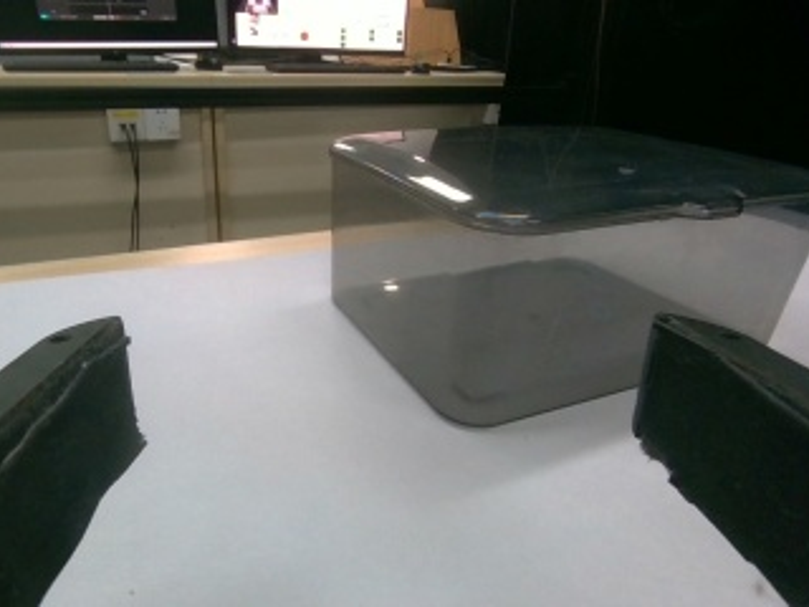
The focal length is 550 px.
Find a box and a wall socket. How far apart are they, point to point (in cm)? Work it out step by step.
Box: pixel (562, 266), depth ≈ 22.2 cm
Wall socket: pixel (142, 122), depth ≈ 133.1 cm
Offset across the image ≈ 69.5 cm
Depth offset = 133.1 - 22.2 = 110.9 cm
Distance = √(offset across the image² + depth offset²) = √(69.5² + 110.9²) = 130.9 cm
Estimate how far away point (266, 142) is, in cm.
153.5
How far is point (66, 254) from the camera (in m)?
1.402
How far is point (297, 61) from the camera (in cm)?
174.5
